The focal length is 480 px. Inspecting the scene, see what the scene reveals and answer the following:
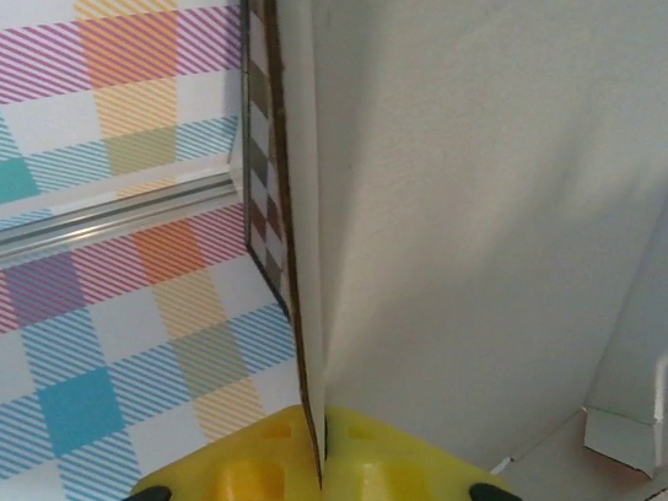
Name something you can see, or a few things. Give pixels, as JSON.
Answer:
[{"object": "box", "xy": [502, 201]}]

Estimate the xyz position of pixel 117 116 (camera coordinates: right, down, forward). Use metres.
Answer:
(-0.244, -0.151, 0.530)

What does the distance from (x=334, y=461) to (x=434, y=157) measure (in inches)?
2.22

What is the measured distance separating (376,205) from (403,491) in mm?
47

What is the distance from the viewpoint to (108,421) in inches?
24.08

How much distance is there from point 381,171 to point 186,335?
2.126 ft

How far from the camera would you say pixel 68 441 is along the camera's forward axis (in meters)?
0.590

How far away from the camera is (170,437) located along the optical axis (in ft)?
2.057

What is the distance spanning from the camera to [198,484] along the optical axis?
0.209 ft

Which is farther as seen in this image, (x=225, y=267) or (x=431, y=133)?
(x=225, y=267)

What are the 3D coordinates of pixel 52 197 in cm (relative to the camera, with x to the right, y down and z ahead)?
(-37.0, -7.0, 61.3)

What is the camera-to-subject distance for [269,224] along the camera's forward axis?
1.642 feet

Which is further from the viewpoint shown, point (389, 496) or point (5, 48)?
point (5, 48)

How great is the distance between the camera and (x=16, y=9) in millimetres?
366

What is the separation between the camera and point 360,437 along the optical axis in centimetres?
7.8

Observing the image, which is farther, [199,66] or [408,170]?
[199,66]

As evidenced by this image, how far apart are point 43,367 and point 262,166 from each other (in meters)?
0.414

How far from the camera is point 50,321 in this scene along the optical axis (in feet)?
2.076
